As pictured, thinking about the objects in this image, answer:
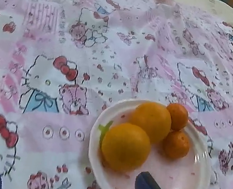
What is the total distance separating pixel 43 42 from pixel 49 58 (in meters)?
0.06

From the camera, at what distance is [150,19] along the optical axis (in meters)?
0.51

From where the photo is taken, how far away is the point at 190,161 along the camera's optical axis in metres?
0.29

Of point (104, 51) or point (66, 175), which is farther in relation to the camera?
point (104, 51)

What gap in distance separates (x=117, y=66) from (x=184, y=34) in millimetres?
279

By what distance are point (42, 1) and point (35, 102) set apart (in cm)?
32.0

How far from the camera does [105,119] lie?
0.904 ft

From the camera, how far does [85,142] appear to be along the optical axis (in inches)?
9.88

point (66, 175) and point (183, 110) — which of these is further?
point (183, 110)

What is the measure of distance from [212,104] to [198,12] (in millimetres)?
629

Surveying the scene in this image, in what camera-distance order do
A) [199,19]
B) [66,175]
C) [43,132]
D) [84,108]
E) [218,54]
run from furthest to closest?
[199,19]
[218,54]
[84,108]
[43,132]
[66,175]

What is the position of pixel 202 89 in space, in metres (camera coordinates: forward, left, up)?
(0.414, -0.202, 0.016)

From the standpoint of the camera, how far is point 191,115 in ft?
1.16

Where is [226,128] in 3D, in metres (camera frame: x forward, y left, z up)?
(0.354, -0.238, -0.060)

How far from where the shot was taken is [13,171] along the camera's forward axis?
183 millimetres

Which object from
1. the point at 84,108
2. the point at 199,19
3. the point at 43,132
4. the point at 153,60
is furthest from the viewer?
the point at 199,19

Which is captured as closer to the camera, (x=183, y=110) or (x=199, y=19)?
(x=183, y=110)

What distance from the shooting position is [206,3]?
94.9 cm

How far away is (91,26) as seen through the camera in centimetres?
43.0

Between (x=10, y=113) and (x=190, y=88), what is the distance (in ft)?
1.19

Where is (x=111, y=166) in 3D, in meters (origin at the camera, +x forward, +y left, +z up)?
(0.231, 0.004, -0.091)

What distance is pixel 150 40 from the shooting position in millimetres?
442

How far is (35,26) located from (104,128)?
0.27 m
